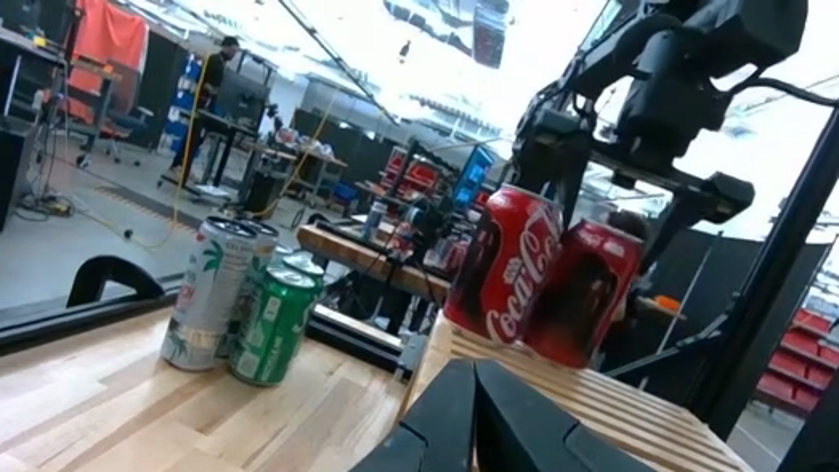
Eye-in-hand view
The red can located at (515,240) is on the left or the right of the end effector?

The red can located at (515,240)? right.

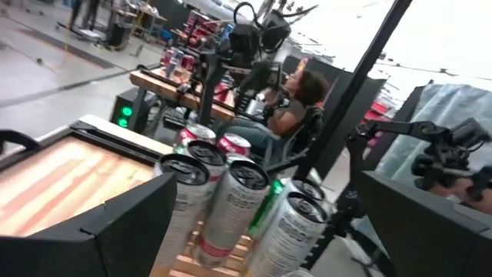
The white can located at (202,150) is on the left or the right of the end effector?

The white can located at (202,150)? left.

